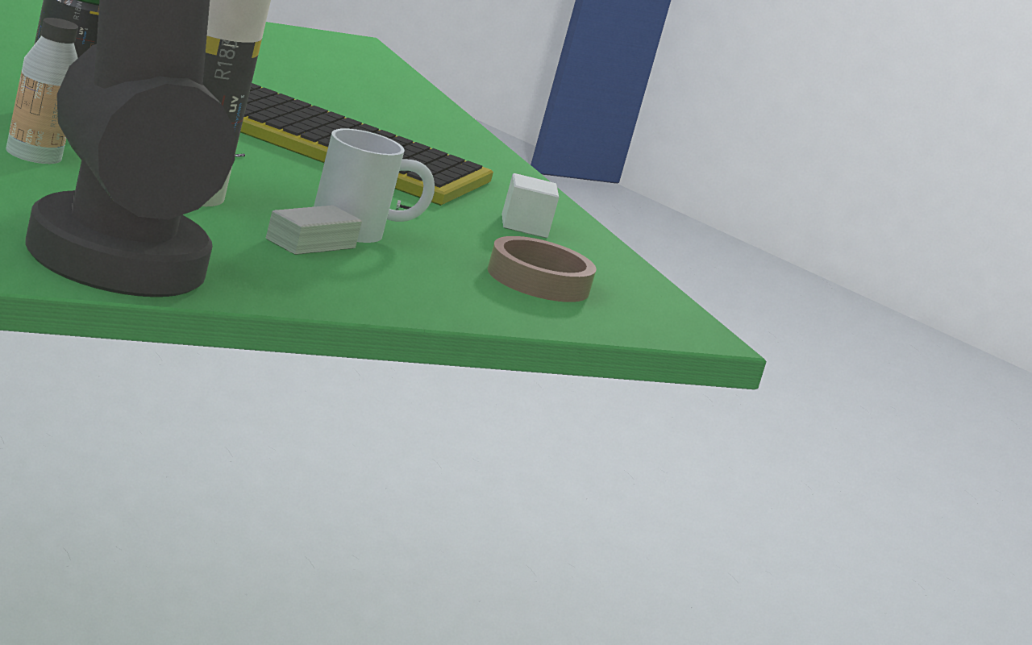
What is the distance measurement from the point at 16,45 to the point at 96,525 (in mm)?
979

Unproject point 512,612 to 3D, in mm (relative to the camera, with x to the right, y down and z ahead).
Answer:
(-5, 389, 3445)

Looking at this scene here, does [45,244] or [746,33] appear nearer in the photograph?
[45,244]

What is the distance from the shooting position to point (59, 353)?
3.89 m

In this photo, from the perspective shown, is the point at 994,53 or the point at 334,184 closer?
the point at 334,184

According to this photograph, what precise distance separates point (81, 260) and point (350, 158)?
335 millimetres

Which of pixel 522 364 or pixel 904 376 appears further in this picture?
pixel 904 376

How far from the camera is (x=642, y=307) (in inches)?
89.68

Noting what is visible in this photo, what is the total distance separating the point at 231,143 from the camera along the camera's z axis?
6.444 ft

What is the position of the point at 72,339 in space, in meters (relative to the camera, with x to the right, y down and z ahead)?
(-0.684, 0.027, 3.955)

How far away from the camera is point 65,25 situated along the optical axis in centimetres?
219.9

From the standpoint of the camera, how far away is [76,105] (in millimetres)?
1977

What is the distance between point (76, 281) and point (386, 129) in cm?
70.1

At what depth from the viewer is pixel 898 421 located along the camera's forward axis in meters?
4.62

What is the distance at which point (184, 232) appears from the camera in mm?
2033

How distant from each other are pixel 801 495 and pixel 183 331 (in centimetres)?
229.4

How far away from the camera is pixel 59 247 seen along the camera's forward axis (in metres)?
1.96
